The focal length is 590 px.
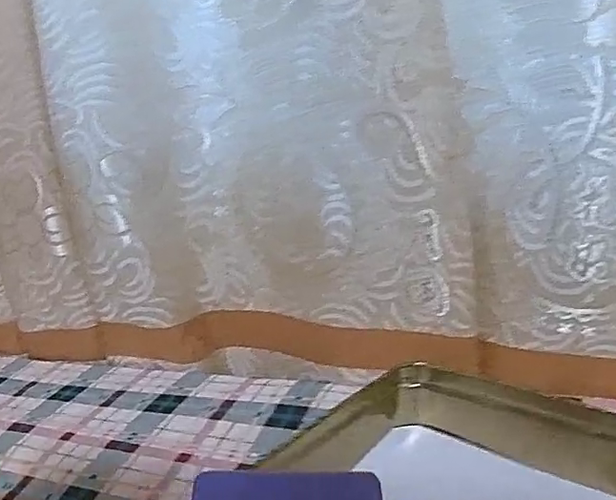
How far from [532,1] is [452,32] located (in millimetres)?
52

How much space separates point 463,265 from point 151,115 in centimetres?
22.8

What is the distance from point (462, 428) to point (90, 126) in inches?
11.70

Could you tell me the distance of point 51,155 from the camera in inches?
15.58

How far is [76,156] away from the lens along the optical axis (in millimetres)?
381

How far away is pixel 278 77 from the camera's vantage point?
0.361 meters

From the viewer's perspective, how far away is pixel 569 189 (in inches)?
12.47

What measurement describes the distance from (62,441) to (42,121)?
0.738 ft

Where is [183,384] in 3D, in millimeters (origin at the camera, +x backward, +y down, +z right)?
(-400, 93, -88)

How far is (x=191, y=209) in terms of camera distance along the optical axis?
41.3cm

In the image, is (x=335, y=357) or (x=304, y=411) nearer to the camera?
(x=304, y=411)

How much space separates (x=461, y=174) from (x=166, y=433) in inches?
9.26

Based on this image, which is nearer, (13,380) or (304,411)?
(304,411)

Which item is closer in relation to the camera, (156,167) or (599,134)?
(599,134)

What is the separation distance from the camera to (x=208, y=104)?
1.305ft

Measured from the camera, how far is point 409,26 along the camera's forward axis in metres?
0.306

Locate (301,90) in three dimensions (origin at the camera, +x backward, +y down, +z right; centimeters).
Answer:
(-35.3, -9.9, -0.3)

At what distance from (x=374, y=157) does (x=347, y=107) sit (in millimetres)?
34

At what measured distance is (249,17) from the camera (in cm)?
36.3

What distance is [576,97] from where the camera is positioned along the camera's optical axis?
29.9 cm

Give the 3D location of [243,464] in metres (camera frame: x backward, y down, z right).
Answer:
(-0.302, 0.116, -0.035)

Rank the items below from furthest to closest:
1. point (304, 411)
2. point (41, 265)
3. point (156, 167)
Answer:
point (41, 265), point (156, 167), point (304, 411)

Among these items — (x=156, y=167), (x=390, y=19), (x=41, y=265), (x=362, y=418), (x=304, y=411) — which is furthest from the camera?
(x=41, y=265)
